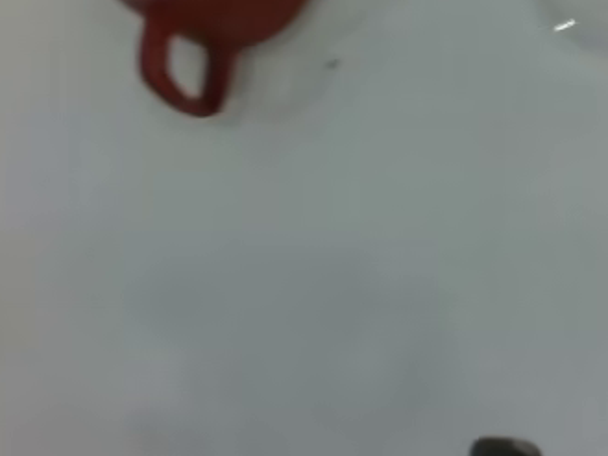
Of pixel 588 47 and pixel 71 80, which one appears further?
pixel 71 80

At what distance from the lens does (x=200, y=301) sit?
0.549 metres

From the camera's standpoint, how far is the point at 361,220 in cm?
51.4

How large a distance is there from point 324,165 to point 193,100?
0.221 ft

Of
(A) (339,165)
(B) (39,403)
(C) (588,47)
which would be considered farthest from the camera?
(B) (39,403)

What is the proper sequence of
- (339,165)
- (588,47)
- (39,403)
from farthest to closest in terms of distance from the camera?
(39,403)
(339,165)
(588,47)

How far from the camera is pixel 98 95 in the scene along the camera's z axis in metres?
0.590

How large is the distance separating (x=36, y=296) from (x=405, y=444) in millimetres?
217

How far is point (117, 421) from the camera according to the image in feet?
1.857

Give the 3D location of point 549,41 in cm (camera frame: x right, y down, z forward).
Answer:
(10.6, -8.1, 48.3)

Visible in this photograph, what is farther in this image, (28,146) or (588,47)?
(28,146)

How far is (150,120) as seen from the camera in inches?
22.55

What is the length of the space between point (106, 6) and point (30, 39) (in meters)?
0.051

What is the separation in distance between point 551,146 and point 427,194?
2.33 inches

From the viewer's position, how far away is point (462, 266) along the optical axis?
0.492 m

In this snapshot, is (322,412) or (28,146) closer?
(322,412)

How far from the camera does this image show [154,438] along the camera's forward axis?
556 millimetres

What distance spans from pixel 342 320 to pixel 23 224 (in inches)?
7.60

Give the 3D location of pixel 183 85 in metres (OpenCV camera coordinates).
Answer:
(-0.060, -0.071, 0.564)

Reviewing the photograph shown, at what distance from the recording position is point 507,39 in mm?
492

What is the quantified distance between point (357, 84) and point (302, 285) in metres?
0.098

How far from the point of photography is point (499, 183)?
0.487 meters

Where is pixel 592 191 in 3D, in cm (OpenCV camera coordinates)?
(12.1, -1.6, 46.9)
